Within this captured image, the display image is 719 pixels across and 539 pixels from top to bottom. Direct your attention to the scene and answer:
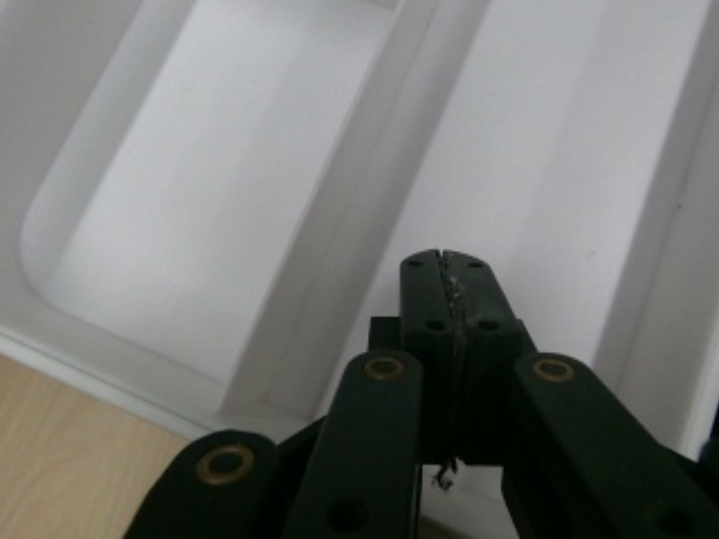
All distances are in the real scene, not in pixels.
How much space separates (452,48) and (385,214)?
48mm

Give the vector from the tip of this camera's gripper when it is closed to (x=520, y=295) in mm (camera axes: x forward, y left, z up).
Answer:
(4, -20, 1)

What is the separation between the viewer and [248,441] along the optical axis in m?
0.062

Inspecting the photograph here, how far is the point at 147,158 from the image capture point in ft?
0.428

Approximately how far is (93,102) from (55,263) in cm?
4.4

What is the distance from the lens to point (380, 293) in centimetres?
12.2

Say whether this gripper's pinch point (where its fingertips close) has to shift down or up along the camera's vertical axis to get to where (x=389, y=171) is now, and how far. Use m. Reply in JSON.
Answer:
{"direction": "up", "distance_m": 0.033}

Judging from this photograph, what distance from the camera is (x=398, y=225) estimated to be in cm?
12.3

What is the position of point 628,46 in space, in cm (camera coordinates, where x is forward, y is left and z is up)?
(12.0, -6.9, 5.8)

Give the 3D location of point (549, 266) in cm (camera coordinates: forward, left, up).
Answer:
(11.6, -4.6, 0.1)

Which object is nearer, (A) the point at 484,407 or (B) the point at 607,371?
(A) the point at 484,407

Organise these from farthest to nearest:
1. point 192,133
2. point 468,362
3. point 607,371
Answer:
point 192,133
point 607,371
point 468,362

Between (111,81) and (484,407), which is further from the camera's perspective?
(111,81)

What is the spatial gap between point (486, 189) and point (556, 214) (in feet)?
0.060

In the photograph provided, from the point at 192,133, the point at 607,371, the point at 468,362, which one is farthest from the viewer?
the point at 192,133

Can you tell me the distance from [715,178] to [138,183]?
0.449ft

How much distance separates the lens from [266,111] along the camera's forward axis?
0.425ft

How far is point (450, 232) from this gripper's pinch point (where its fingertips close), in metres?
0.019

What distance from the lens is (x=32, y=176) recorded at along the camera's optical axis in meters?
0.128

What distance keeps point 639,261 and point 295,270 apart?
82 mm

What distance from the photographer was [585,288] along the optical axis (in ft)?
0.372

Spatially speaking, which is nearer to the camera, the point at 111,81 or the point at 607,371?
the point at 607,371

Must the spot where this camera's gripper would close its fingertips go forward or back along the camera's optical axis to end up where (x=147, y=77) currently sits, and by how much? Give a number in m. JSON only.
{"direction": "forward", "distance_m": 0.022}

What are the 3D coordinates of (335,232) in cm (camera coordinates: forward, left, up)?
(12.5, 0.6, 0.9)

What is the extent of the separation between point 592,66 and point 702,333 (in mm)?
73

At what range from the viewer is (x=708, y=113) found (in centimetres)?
11.0

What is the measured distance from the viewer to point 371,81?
0.122m
